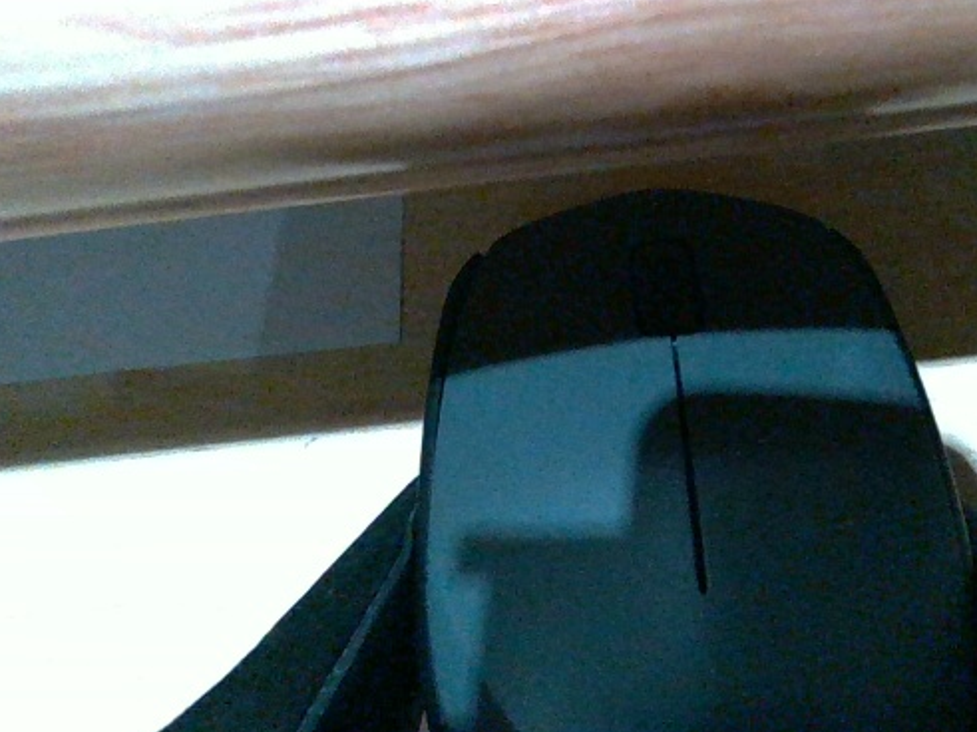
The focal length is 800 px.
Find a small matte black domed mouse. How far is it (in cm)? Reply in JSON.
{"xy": [693, 549], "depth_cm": 7.9}
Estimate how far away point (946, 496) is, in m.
0.08
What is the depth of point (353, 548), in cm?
8.1
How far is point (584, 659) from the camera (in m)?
0.07
